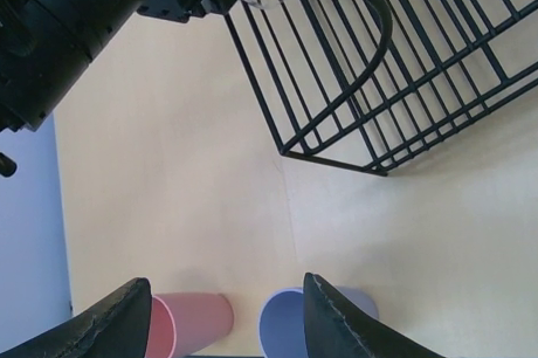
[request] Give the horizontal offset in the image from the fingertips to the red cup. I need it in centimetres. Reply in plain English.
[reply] To be in line with the red cup, the fingertips should slide 5.1 cm to the left.
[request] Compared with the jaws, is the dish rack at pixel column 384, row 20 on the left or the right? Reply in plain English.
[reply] Aligning the TCP with the dish rack requires a shift to the right.
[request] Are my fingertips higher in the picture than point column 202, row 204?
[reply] No.
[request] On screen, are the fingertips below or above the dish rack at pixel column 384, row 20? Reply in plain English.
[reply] In the picture, the fingertips are below the dish rack at pixel column 384, row 20.
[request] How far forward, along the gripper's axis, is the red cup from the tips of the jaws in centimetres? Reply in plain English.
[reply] The forward offset of the red cup from the gripper's fingertips along the approach axis is 16.5 cm.
